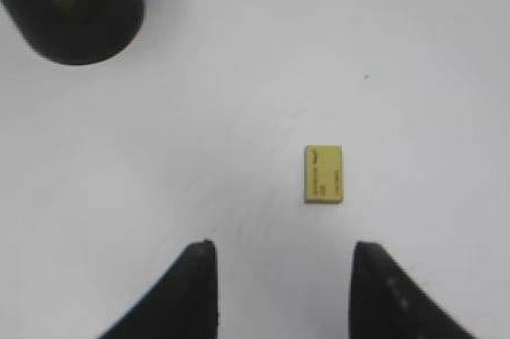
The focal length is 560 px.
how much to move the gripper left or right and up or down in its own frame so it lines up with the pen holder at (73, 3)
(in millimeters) left: 109, up: 32
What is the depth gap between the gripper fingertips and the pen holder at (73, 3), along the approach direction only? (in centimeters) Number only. 20.5
